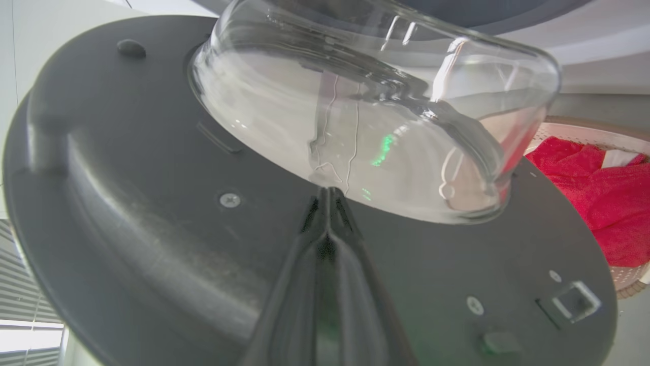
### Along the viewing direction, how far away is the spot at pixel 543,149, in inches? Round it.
18

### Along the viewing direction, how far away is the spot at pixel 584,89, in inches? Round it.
14

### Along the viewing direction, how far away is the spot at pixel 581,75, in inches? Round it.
13

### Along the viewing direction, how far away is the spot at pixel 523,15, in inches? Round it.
10

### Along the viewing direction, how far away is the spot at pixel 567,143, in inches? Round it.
17

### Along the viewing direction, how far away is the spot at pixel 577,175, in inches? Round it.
16

